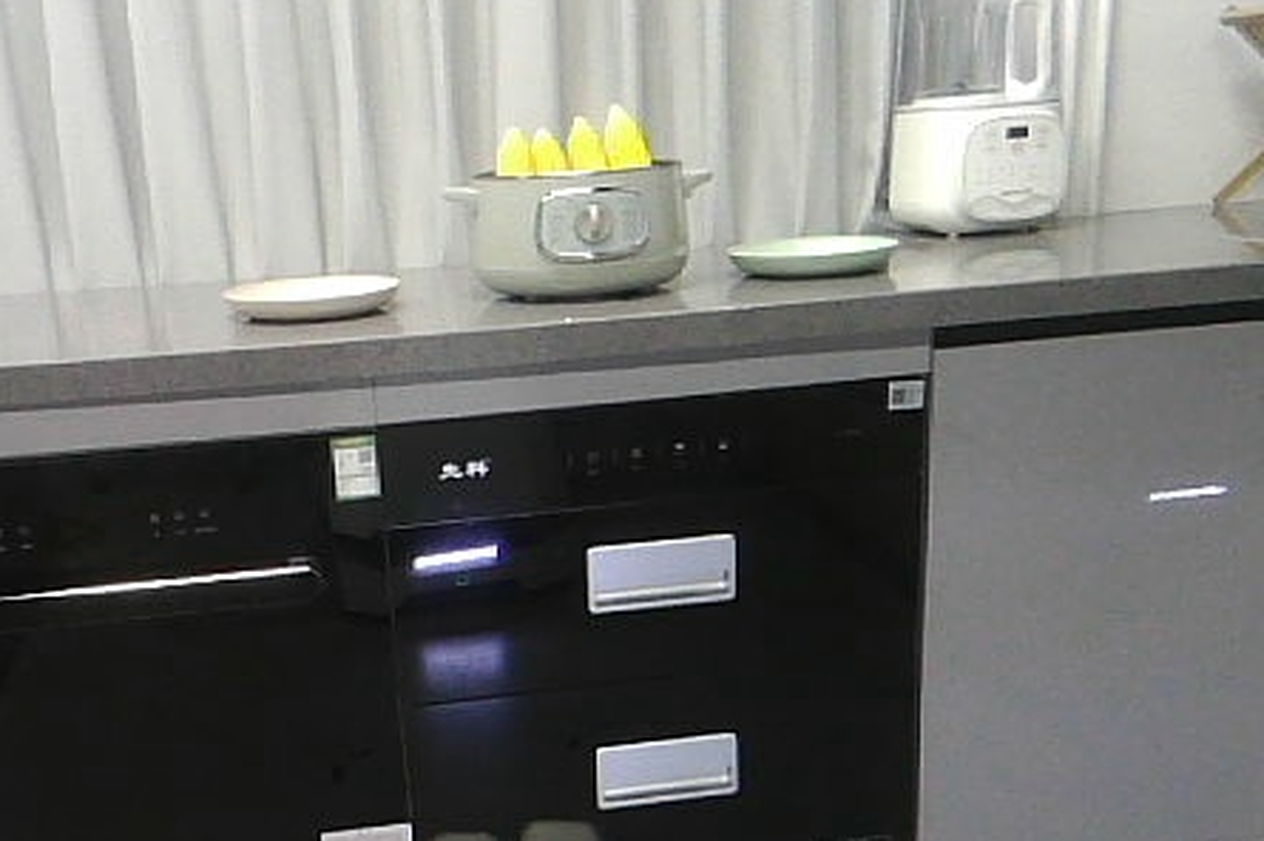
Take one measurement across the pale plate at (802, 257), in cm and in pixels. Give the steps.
True size: about 17.2 cm
Edges: (731, 257), (887, 257)
Size in the image = 887 - 731 = 156 px
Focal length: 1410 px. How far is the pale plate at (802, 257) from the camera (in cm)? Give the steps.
Distance = focal length * true size / size in the image = 1410 * 17.2 / 156 = 155.5 cm
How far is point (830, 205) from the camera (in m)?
2.039
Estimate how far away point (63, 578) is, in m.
1.403
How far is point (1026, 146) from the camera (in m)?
1.835
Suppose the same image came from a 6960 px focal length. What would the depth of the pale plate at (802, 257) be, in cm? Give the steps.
Distance = focal length * true size / size in the image = 6960 * 17.2 / 156 = 767.4 cm
